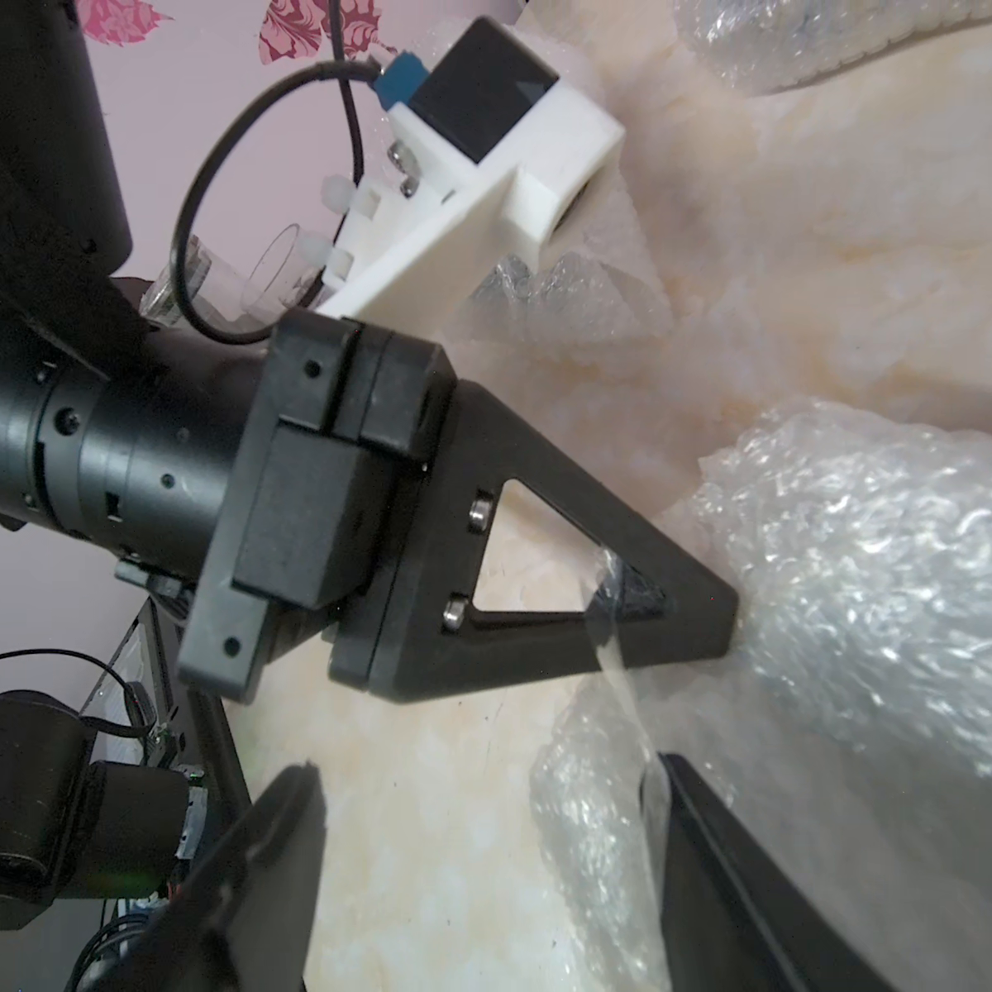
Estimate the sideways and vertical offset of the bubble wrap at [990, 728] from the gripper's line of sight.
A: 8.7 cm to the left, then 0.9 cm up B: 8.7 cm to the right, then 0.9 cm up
B
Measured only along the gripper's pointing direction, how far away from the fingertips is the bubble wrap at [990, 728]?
0.6 cm
